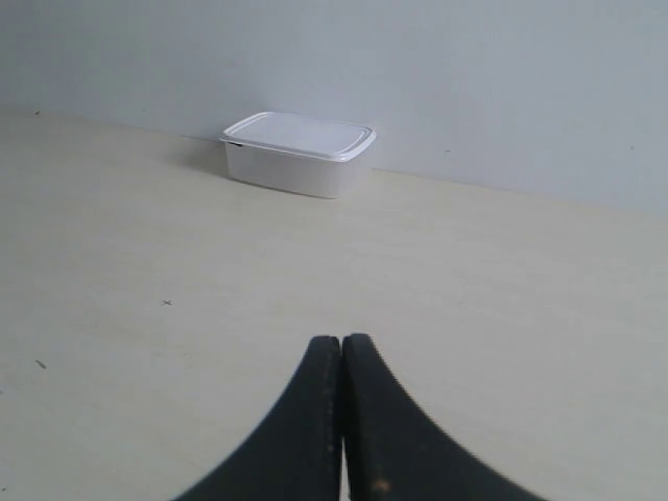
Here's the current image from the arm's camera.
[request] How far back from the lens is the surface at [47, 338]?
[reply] 0.416 m
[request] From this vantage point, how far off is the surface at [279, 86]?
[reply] 0.735 m
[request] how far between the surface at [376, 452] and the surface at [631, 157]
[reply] 0.657 m
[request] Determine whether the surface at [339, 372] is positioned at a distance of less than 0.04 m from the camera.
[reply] no
